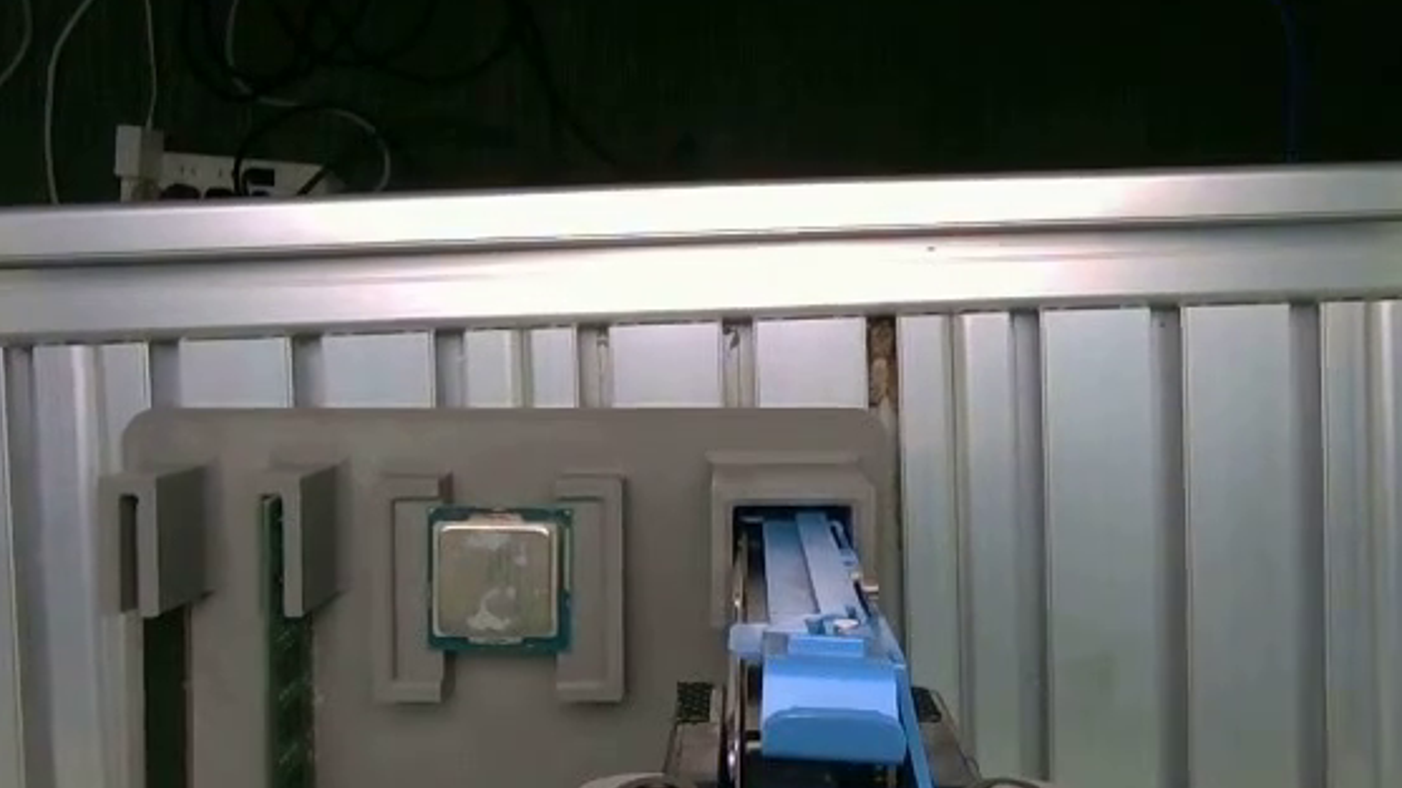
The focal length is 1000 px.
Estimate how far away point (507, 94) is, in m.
1.099
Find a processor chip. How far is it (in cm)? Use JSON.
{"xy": [499, 582], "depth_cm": 25.6}
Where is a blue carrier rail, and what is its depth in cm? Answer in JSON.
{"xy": [834, 733], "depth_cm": 12.2}
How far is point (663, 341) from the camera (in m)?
0.277
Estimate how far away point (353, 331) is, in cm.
27.6
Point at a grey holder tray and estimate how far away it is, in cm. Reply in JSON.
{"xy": [660, 454], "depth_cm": 26.9}
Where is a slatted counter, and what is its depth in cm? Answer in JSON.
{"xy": [1161, 482], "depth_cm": 28.0}
